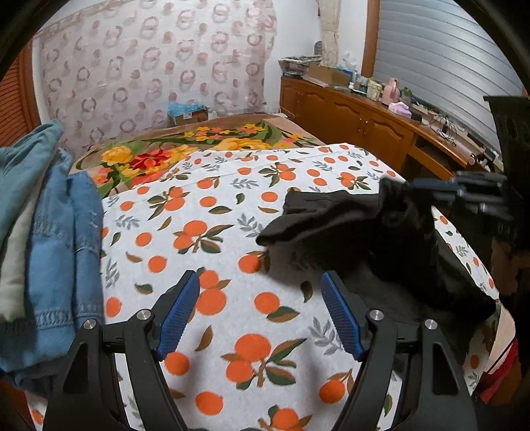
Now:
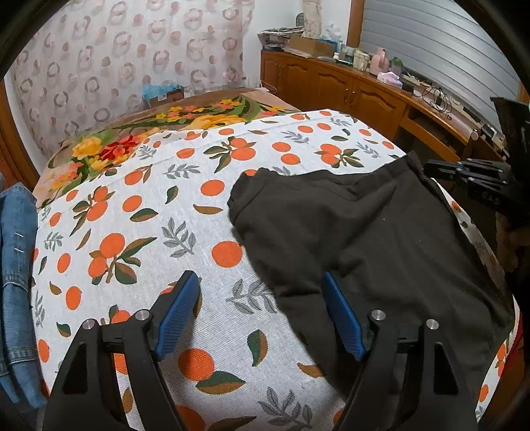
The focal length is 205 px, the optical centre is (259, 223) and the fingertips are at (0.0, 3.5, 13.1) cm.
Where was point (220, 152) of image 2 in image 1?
[270, 173]
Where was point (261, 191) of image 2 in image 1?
[307, 200]
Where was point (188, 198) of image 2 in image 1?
[253, 201]
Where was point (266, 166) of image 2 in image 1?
[304, 185]
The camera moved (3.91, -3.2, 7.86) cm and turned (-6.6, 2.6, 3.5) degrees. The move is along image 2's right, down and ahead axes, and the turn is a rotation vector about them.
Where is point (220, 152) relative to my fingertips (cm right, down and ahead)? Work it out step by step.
Match in image 1: (270, 173)
Lens distortion: too large to triangulate
Depth by eye: about 20.4 cm
Right of the camera: about -4.2 cm
Down from the camera: about -7.5 cm
From the fingertips = (right, down, depth) - fingertips = (-4.2, -7.5, 20.4) - (0.0, 3.5, 13.1) = (-4.2, -11.0, 7.3) cm
Between the fingers? no
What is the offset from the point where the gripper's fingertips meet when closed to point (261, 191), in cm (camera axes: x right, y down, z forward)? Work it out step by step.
Match in image 1: (307, 200)
Lens distortion: small
Without the rotation = (307, 200) rotated by (6.6, -2.6, -3.5) degrees = (296, 173)
Shift in x = 296 - 261 = 35 px
Pixels from centre = 296 - 259 = 37 px
Depth = (focal length * move right - pixels from centre * move ahead) / shift = (205 * 3.91 - 37 * 7.86) / 35 = (801.55 - 290.82) / 35 = 510.73 / 35 = 14.6 cm
Right of the camera = (x - centre x) * depth / focal length = (261 - 259) * 14.6 / 205 = 0.1 cm
Down from the camera = (y - centre y) * depth / focal length = (191 - 223) * 14.6 / 205 = -2.3 cm
From the fingertips = (right, down, depth) - fingertips = (0.1, -2.3, 14.6) - (0.0, 3.5, 13.1) = (0.1, -5.8, 1.5) cm
Between the fingers? no
